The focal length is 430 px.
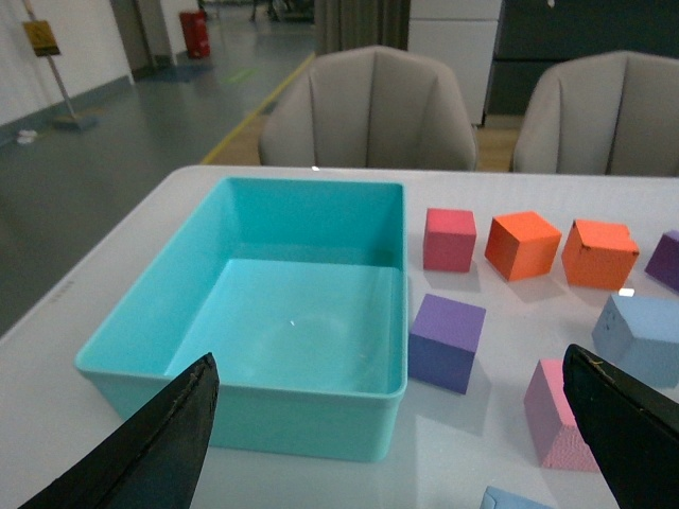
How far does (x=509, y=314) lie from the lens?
1.572ft

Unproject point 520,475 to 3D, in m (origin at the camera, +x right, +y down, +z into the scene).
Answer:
(0.143, 0.170, 0.331)

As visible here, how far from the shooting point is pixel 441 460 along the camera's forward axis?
34.2cm

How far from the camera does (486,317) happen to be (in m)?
0.477

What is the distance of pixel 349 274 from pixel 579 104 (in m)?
0.707

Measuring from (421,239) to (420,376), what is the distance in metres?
0.257

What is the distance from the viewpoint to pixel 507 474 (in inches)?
13.07

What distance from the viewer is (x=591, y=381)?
0.089 m

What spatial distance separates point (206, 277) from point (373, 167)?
61.6cm

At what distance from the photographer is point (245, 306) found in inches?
19.52

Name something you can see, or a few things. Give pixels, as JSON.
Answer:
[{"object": "turquoise bin", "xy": [244, 413]}]

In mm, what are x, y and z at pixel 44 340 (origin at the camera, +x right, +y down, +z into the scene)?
(-324, 88, 460)

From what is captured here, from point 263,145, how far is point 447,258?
1.861 feet

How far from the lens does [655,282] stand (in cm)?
51.9

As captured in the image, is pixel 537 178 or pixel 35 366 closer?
pixel 35 366

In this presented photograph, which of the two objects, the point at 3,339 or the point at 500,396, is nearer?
the point at 500,396

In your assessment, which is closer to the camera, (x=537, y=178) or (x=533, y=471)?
(x=533, y=471)

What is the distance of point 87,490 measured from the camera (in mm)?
62
